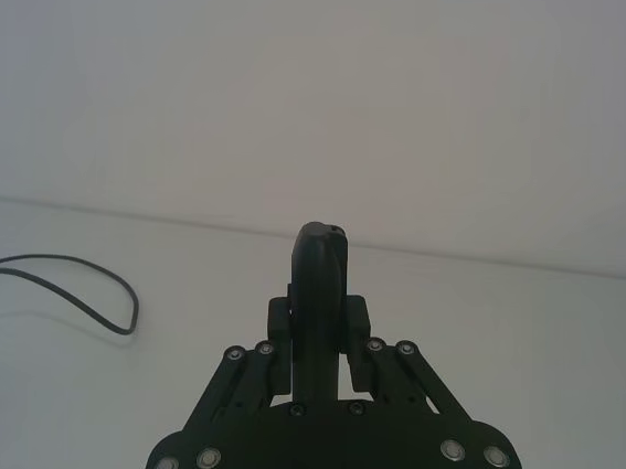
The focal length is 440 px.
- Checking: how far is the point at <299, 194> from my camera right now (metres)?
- 0.555 m.
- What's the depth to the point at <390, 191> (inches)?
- 20.7 in.
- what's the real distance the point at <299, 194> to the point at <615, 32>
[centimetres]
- 36.0 cm.
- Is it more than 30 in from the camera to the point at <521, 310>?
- Nope.
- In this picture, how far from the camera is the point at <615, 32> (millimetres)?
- 405 mm.
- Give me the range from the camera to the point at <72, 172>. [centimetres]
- 60.5 cm.
